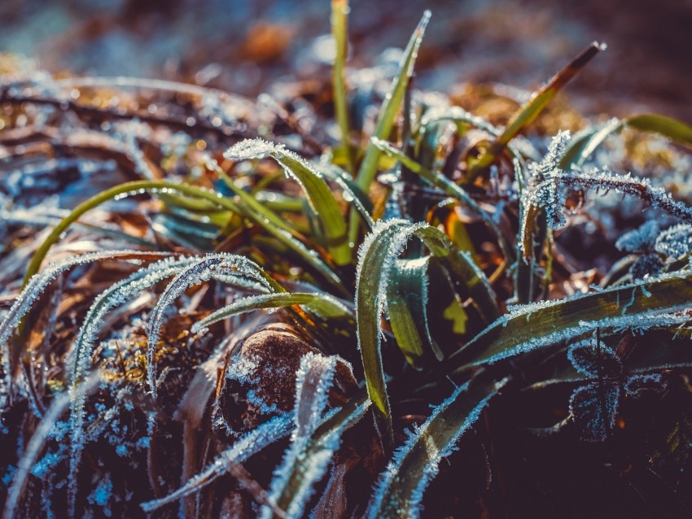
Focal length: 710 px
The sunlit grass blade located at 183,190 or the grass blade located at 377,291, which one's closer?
the grass blade
